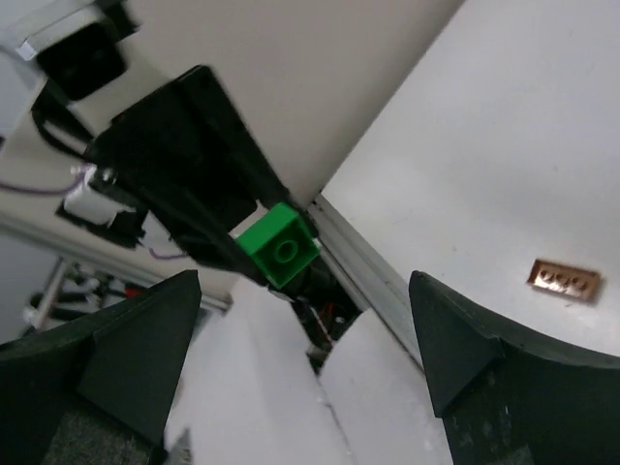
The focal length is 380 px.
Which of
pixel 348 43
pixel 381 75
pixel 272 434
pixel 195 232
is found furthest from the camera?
pixel 381 75

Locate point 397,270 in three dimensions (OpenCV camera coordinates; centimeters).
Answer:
(12.3, 6.4, 59.3)

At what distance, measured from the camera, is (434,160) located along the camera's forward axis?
25.03 inches

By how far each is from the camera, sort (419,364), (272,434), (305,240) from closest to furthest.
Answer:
1. (305,240)
2. (419,364)
3. (272,434)

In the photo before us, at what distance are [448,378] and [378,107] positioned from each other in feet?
2.76

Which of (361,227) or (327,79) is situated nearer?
(361,227)

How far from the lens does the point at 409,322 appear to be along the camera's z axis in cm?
53.9

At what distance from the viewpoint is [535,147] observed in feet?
1.65

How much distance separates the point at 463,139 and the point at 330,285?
12.96 inches

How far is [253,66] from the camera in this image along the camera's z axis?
29.58 inches

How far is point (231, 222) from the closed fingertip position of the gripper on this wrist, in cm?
13.3

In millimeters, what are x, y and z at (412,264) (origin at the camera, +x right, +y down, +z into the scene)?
(141, 53, 575)

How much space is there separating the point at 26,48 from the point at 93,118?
0.150ft

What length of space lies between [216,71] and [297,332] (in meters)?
0.52

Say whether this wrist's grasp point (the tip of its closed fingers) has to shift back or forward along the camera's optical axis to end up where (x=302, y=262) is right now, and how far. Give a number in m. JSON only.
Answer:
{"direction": "forward", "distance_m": 0.058}

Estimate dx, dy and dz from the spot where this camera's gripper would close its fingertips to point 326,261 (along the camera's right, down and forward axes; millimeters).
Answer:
(22, 41, 587)

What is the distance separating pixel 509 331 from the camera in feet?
0.28

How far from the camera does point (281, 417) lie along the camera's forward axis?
2.100 feet

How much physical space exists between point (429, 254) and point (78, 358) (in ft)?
1.73

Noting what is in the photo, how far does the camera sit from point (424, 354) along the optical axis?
127 mm

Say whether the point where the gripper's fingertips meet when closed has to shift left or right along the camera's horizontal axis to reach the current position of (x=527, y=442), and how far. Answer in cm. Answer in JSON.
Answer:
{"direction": "right", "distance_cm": 4.4}

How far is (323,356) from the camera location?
635mm

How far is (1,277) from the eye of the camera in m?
1.27

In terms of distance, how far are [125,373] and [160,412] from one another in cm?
2.8

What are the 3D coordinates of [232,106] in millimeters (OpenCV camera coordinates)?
(-52, -75, 230)

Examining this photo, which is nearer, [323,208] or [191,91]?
[191,91]

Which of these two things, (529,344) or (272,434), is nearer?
(529,344)
